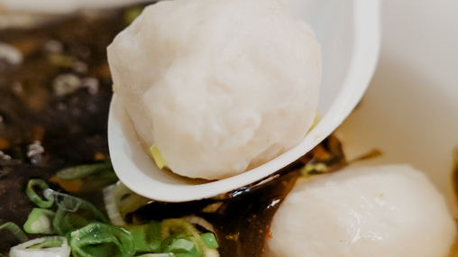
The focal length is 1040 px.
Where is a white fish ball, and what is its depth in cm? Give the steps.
Pixel: (218, 80)
Endpoints: (113, 82), (320, 76)
Apparent span = sqrt((320 - 113)^2 + (82 - 76)^2) = 207 px
Actual span ≈ 3.7 cm
Distance from the camera = focal length * actual span / apparent span = 1040 * 3.7 / 207 = 18.6 cm
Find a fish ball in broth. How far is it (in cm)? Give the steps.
Pixel: (366, 235)
Endpoints: (272, 225), (453, 241)
Apparent span = sqrt((453 - 272)^2 + (241 - 225)^2) = 182 px
Actual span ≈ 3.4 cm
Distance from the camera = focal length * actual span / apparent span = 1040 * 3.4 / 182 = 19.4 cm
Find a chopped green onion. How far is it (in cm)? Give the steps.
Pixel: (101, 243)
Endpoints: (70, 242), (133, 246)
Apparent span = sqrt((133 - 70)^2 + (246 - 242)^2) = 63 px
Actual span ≈ 1.2 cm
Distance from the camera = focal length * actual span / apparent span = 1040 * 1.2 / 63 = 19.8 cm
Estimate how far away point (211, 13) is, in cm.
18.5
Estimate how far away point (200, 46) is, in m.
0.181
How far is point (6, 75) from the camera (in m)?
0.239
